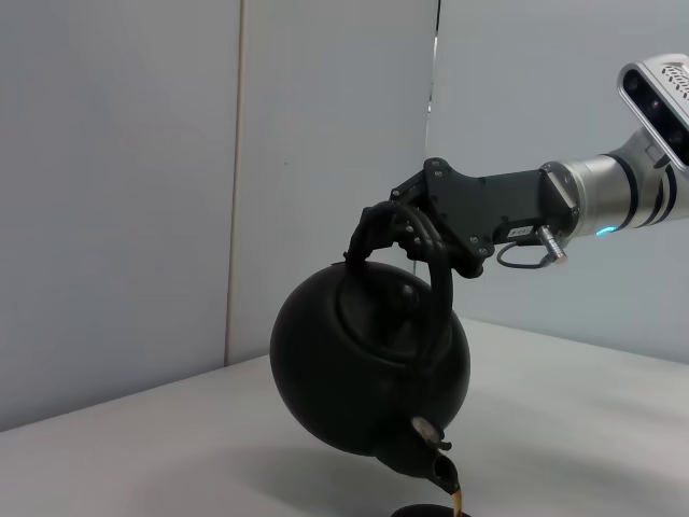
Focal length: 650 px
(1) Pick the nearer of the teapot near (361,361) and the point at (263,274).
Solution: The teapot near (361,361).
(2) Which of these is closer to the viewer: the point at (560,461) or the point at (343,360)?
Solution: The point at (343,360).
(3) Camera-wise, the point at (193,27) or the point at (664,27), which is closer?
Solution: The point at (193,27).
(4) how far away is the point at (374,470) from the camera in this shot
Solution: 46.3 cm.
